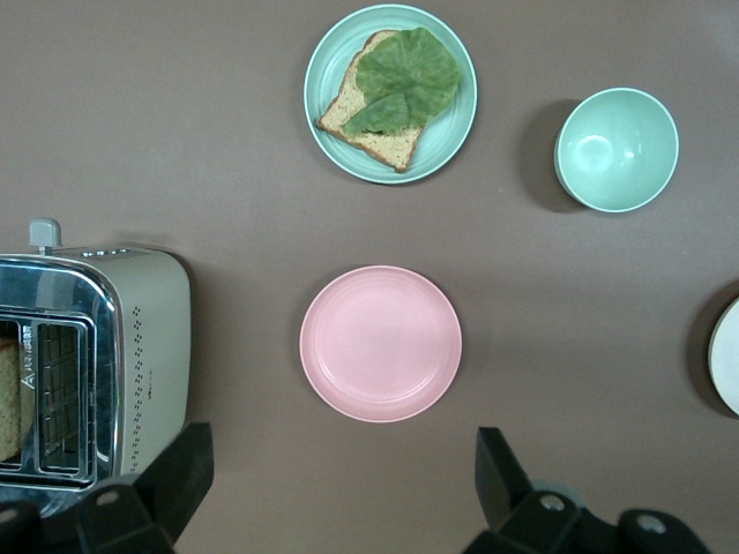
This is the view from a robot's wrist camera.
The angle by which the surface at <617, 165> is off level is 19 deg.
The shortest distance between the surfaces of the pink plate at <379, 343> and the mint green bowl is 18.7 cm.
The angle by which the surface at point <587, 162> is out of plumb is 85 deg.
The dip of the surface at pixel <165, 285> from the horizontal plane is 89 deg.
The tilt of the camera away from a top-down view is 7 deg.
